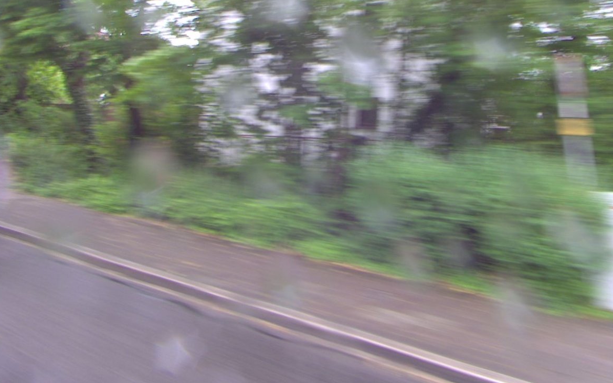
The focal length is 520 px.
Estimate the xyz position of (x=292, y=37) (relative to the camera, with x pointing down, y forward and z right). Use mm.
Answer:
(-2190, 7575, -206)

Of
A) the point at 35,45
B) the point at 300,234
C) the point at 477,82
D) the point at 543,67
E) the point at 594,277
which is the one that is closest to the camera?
the point at 594,277

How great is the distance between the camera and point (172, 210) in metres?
9.31

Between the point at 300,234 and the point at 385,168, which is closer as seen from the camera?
the point at 385,168

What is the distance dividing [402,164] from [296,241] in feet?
7.48

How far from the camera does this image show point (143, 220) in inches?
375

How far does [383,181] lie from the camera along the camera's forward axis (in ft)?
22.8

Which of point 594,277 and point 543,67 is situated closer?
point 594,277

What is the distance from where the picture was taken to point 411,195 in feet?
22.0

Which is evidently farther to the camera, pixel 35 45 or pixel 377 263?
pixel 35 45

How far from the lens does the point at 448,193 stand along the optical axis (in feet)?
21.5

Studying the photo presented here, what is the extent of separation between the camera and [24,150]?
1202cm

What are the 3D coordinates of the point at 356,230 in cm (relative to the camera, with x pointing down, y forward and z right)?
(62, 867, 83)

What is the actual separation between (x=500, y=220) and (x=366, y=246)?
1.96 meters

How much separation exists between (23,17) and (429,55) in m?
8.50

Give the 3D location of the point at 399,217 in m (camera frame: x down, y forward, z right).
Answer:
(0.34, 6.95, 1.25)

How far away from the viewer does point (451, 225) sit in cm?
660

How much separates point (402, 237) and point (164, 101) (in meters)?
4.83

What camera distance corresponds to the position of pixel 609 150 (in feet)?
27.4

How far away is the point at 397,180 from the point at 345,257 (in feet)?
4.62

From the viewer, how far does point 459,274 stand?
7087 mm

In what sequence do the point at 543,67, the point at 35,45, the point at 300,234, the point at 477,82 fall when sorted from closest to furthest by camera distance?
the point at 543,67, the point at 477,82, the point at 300,234, the point at 35,45

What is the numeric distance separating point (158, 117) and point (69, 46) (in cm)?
674
